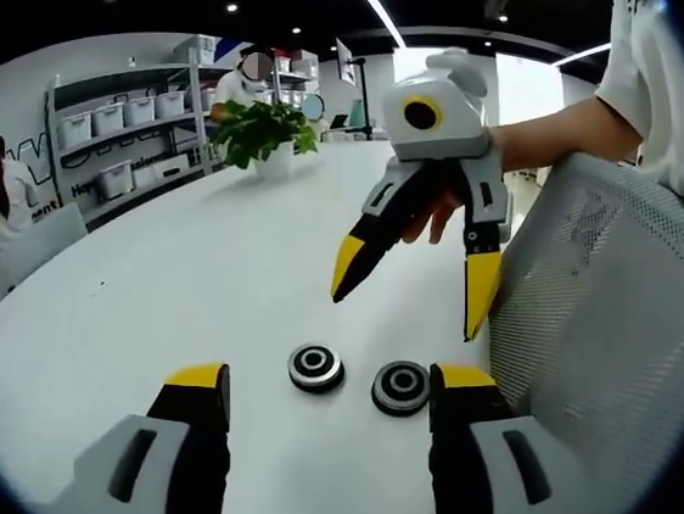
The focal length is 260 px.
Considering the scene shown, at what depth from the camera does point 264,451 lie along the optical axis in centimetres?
13.8

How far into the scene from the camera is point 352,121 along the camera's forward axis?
1993 millimetres

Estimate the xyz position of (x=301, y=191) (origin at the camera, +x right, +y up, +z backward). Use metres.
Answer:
(-0.109, 0.174, -0.670)

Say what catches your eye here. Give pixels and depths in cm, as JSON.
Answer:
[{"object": "potted plant", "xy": [261, 129], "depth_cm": 70.8}]

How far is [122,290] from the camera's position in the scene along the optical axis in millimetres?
318

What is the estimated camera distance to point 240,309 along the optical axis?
27.6 cm

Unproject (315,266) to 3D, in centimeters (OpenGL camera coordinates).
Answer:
(-3.5, -1.2, -34.5)

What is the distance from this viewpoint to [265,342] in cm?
23.2

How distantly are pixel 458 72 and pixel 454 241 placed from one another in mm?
277

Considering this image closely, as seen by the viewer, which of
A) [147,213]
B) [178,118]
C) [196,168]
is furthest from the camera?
[196,168]

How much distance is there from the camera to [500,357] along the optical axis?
200 mm

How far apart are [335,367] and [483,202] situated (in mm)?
158

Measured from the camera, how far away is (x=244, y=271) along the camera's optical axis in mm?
347

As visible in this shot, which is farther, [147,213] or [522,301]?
[147,213]

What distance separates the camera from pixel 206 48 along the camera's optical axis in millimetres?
1753

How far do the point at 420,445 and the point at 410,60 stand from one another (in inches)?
248.51

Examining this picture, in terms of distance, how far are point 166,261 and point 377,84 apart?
238.79 inches

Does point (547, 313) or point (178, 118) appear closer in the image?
point (547, 313)
